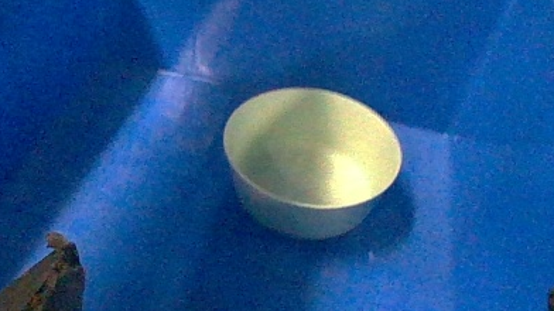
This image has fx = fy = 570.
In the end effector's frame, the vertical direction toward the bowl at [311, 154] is down.
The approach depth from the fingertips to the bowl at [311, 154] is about 30 centimetres.
